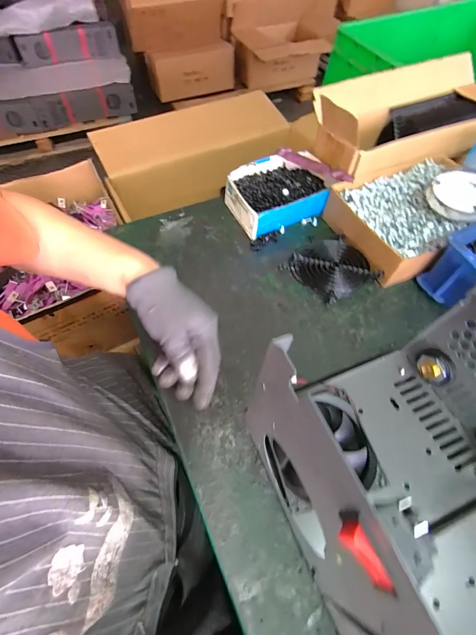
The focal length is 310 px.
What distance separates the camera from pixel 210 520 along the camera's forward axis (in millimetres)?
293

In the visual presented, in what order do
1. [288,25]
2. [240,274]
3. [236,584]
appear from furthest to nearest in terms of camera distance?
[288,25]
[240,274]
[236,584]

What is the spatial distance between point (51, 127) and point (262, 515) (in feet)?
7.101

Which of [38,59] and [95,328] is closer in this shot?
[95,328]

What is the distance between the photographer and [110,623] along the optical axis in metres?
0.282

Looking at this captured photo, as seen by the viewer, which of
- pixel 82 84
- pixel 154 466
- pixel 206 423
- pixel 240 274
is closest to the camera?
pixel 206 423

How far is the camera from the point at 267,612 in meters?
0.263

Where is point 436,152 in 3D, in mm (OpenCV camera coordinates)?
(305, -257, 516)

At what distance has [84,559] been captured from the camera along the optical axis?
0.247 m

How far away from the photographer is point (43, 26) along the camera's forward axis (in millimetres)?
1674

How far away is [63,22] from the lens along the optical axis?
1.684 m

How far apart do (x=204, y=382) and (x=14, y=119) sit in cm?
210.7

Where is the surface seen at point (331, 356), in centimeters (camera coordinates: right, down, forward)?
(10.9, 4.7, 38.4)

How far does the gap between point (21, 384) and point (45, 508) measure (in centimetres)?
8.7

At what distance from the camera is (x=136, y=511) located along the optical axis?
0.992 feet

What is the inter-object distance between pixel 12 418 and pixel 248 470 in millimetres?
220

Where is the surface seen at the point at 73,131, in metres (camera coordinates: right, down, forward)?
(-0.964, -1.075, 1.728)

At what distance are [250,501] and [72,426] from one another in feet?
0.592

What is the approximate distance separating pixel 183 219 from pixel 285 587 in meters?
0.472

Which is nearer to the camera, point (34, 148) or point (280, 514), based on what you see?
point (280, 514)

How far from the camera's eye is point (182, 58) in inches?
73.00

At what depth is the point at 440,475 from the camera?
315mm
